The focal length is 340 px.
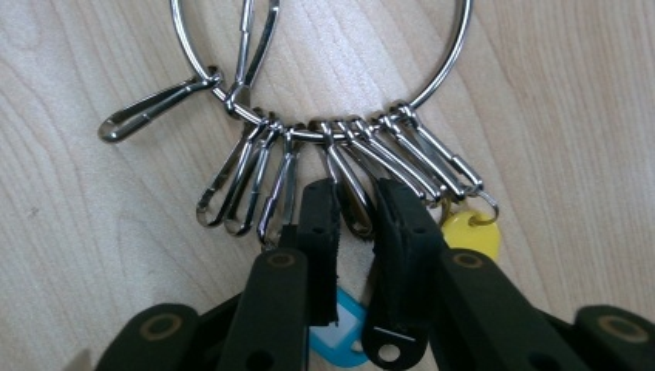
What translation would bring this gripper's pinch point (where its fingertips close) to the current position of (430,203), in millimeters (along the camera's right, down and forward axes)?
(26, 0, 1)

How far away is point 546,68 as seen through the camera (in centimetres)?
11.0

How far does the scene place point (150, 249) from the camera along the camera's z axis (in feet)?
0.348

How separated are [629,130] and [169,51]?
154 mm

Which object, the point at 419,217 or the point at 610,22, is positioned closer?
the point at 419,217

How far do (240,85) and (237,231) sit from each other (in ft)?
0.149

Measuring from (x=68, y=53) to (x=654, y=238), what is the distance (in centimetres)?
20.5

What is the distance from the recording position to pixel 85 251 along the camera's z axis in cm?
10.4

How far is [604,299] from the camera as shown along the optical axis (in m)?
0.126

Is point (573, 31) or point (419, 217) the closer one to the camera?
point (419, 217)

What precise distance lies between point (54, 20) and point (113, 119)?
0.031 metres

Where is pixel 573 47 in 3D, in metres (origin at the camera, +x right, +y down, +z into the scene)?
(0.081, -0.045, 0.109)

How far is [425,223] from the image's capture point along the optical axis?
7.6 cm

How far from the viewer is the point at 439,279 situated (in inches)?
2.75

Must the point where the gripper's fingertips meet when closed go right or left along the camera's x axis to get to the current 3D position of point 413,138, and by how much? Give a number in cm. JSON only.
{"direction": "right", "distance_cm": 1.9}

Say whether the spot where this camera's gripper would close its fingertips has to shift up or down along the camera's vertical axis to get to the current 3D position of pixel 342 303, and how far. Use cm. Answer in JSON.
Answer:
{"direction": "down", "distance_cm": 2.9}

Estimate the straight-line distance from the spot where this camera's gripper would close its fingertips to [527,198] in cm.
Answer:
6.1

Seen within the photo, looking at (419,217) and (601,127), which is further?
(601,127)

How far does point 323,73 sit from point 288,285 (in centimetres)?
6.8

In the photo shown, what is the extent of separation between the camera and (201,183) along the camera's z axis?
10.5cm

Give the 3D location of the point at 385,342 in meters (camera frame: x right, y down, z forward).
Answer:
(0.016, 0.044, 0.093)

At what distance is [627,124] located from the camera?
0.115 meters

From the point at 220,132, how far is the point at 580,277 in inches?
5.43

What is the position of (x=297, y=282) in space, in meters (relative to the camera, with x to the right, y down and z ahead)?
(-0.005, 0.018, 0.062)

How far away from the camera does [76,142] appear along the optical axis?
0.099 meters
